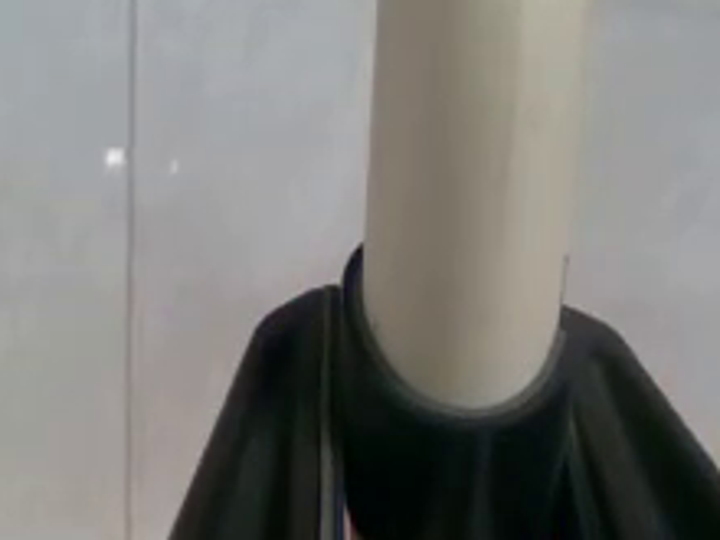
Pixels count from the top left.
Between the spot at pixel (106,417) and the spot at pixel (139,27), which is further from where the shot was taken?
A: the spot at pixel (106,417) B: the spot at pixel (139,27)
=> A: the spot at pixel (106,417)
Range to the spot at pixel (90,270)?
A: 21.8 cm B: 39.3 cm C: 127.0 cm D: 70.6 cm
=> D: 70.6 cm
camera to the spot at pixel (60,76) distance pls
A: 181.2 cm B: 109.0 cm C: 65.5 cm
=> C: 65.5 cm
Can you tell how far the spot at pixel (342,126) is from the camera?
A: 34.6 cm B: 129.9 cm C: 251.9 cm D: 67.0 cm
=> D: 67.0 cm
